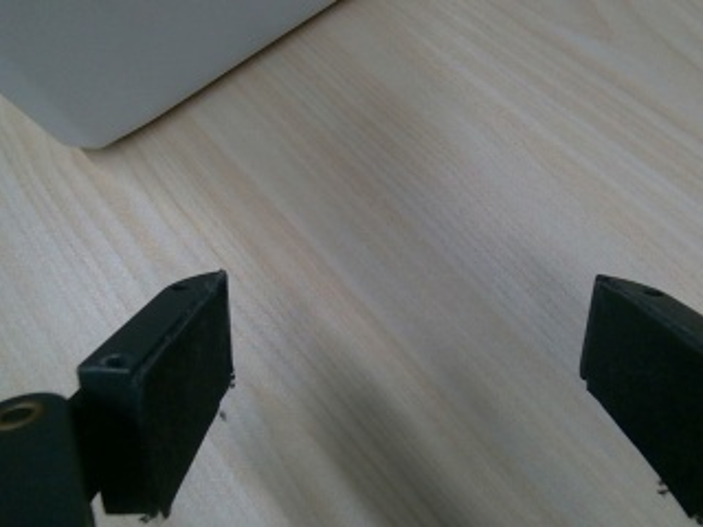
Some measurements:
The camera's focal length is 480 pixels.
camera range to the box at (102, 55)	5.0in.
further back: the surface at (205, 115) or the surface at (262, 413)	The surface at (205, 115).
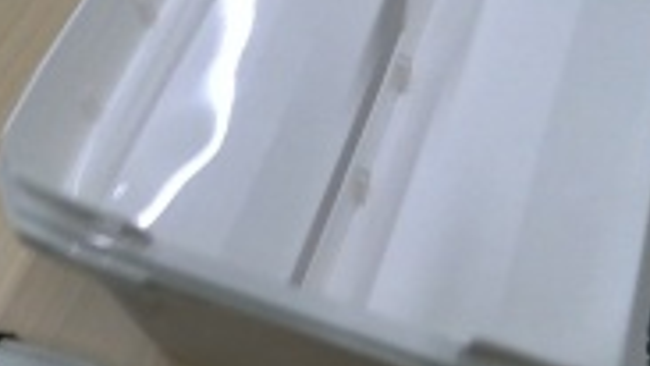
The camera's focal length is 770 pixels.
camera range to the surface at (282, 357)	8.8in.
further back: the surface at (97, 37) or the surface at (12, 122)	The surface at (97, 37).
